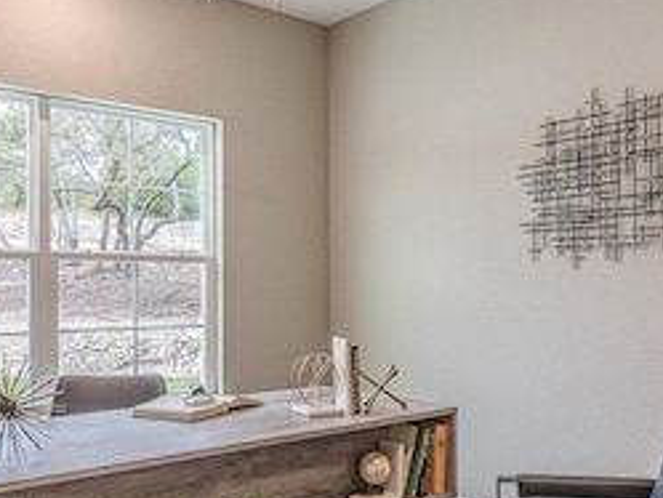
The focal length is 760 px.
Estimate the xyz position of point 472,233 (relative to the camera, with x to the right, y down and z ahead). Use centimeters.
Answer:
(74, -7, 396)

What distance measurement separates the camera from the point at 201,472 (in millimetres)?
2281

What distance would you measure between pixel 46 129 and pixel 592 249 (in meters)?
2.65

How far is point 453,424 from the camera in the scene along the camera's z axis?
2.82 metres

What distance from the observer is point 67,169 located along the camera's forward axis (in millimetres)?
3893

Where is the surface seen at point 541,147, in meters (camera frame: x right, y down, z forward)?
(1.00, -0.47, 3.63)

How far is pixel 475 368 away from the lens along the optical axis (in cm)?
391

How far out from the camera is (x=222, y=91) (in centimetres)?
441

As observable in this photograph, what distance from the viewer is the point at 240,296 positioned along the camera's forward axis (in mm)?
4449

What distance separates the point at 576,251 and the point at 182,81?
7.46 feet

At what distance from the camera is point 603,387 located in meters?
3.33

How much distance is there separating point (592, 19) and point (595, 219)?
2.92 ft

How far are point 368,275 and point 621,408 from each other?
1777 mm

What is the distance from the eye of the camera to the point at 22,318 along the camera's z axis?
3.68 metres

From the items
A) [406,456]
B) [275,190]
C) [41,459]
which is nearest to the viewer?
[41,459]

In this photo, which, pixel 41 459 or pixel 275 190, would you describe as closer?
pixel 41 459

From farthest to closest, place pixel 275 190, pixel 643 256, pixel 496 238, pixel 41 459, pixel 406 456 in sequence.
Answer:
pixel 275 190, pixel 496 238, pixel 643 256, pixel 406 456, pixel 41 459

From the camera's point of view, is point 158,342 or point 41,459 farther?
point 158,342

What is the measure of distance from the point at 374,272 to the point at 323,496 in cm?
210

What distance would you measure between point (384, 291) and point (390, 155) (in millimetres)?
793

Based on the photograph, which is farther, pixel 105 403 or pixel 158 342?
pixel 158 342

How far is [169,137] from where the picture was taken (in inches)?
169

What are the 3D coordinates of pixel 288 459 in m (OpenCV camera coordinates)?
(-0.14, 0.70, 2.50)
